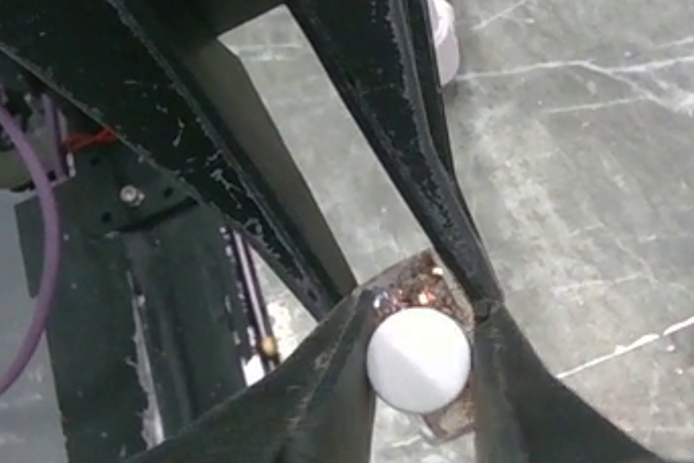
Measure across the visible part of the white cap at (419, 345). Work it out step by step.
Real span ~ 1.7 cm
Edge pixels: (419, 307), (419, 413)
Span in pixels = 413 - 307 = 106 px
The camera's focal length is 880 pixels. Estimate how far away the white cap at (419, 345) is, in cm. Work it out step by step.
Depth = focal length * real span / span in pixels = 880 * 1.7 / 106 = 14.1 cm
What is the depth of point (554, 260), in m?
0.470
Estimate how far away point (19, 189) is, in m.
0.549
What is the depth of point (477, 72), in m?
0.523
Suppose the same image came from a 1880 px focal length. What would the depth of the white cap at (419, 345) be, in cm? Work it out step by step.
Depth = focal length * real span / span in pixels = 1880 * 1.7 / 106 = 30.2 cm
